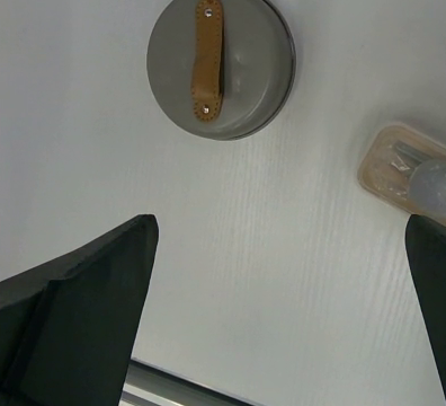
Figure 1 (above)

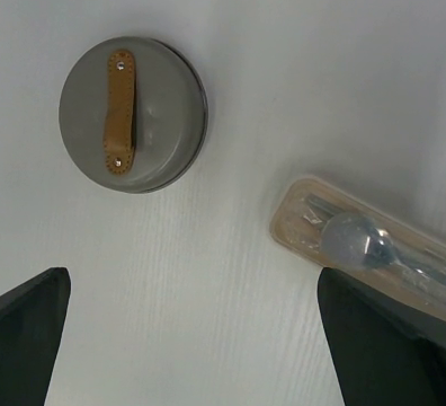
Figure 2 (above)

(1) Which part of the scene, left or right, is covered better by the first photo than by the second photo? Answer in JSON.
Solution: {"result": "left"}
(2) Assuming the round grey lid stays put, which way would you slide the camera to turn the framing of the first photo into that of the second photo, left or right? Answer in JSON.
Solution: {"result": "right"}
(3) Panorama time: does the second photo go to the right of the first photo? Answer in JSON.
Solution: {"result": "yes"}
